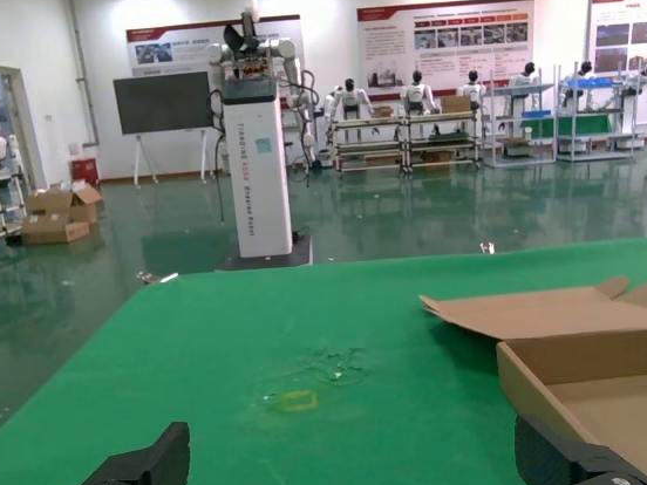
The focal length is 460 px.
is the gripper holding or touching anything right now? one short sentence The gripper doesn't appear to be holding anything.
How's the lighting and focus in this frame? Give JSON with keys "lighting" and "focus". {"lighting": "bright indoor lighting", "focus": "somewhat soft"}
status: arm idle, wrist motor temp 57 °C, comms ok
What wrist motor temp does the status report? 57 °C
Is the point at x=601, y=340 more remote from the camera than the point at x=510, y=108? nope
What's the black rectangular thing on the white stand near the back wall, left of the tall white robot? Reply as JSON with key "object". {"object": "display screen or board"}
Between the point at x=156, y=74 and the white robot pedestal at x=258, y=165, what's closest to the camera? The white robot pedestal at x=258, y=165, I think.
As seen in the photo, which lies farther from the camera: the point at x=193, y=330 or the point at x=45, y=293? I think the point at x=45, y=293.
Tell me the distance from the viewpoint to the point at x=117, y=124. I'd say 6.79 metres.
